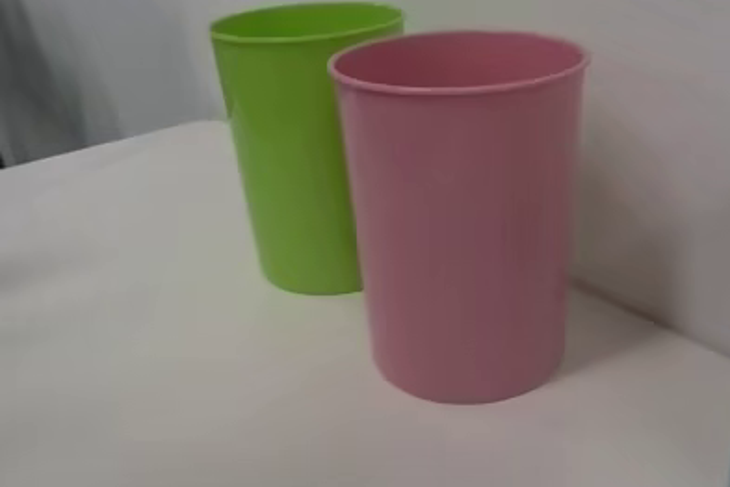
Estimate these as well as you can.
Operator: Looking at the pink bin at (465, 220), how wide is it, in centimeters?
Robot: 14.4 cm, roughly.
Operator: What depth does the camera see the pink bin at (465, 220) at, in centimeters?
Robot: The pink bin at (465, 220) sits about 44.0 cm away.
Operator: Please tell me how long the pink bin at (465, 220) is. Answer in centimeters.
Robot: My estimate is 26.6 cm.
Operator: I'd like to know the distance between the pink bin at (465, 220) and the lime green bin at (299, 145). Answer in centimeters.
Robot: 20.7 cm
